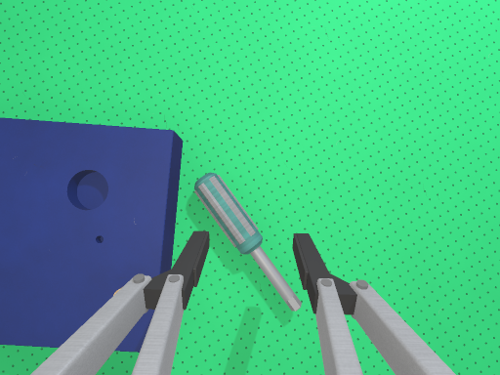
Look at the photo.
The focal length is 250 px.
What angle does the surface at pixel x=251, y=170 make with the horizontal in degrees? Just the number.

0

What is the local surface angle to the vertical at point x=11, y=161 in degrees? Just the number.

90

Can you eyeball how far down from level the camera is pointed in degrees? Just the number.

85

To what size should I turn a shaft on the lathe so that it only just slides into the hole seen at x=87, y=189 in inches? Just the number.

1

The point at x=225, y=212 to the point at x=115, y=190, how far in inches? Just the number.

3

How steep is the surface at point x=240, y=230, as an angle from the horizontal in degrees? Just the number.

6

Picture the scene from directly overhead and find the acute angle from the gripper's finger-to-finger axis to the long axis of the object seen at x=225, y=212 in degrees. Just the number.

52

